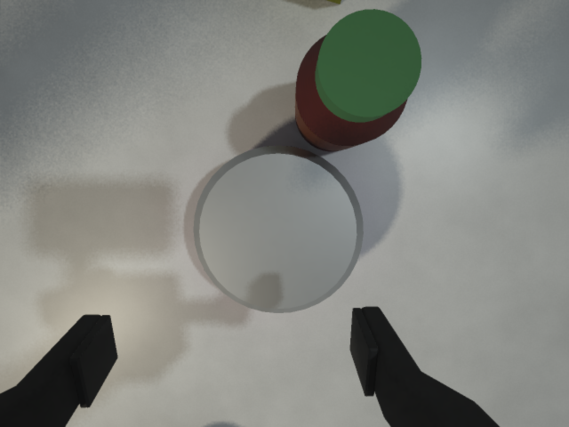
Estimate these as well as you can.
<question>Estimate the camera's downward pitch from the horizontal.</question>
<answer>82°</answer>
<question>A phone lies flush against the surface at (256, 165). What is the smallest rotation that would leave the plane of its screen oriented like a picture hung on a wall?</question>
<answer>90°</answer>
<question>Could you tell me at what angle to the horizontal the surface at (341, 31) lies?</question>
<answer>0°</answer>
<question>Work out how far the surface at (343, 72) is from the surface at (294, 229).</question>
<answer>3.4in</answer>
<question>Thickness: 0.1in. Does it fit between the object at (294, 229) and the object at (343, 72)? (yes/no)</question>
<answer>yes</answer>
